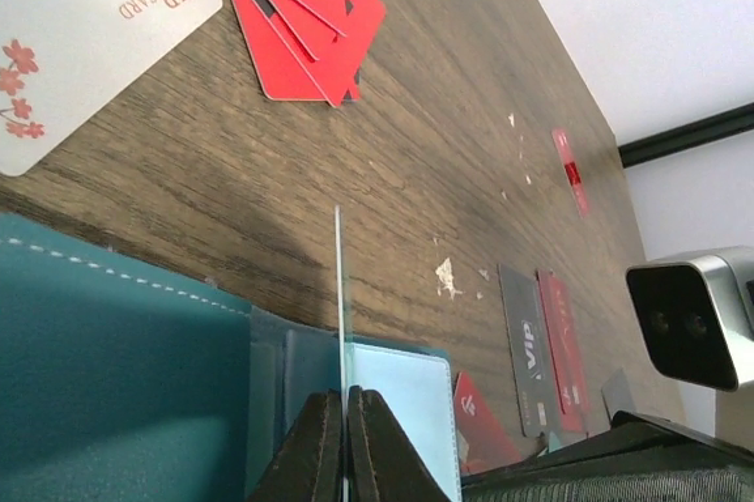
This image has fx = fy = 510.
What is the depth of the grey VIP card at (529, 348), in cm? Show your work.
True size ≈ 8.4 cm
Endpoints: (518, 272), (543, 432)
Apparent size = sqrt((543 - 518)^2 + (432 - 272)^2) = 162 px
Distance from the camera = focal length * true size / apparent size = 510 * 8.4 / 162 = 26.4 cm
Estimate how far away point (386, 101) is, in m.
0.215
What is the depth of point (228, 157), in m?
0.134
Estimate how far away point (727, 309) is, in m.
0.150
